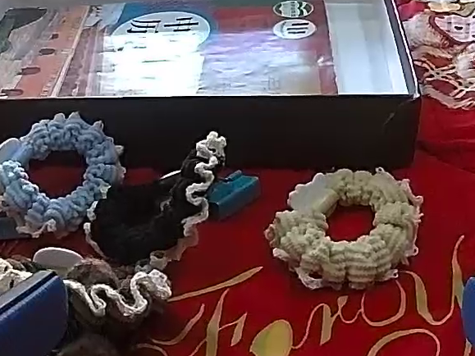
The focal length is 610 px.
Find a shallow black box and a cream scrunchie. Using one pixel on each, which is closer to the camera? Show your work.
Shallow black box: pixel (363, 130), depth ≈ 29.0 cm
Cream scrunchie: pixel (368, 260), depth ≈ 23.3 cm
Depths: 23.3 < 29.0
Closer to the camera: cream scrunchie
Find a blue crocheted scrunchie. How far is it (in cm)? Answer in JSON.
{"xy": [40, 216], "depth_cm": 24.8}
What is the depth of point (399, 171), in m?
0.30
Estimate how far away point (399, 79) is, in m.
0.33
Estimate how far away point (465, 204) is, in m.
0.28
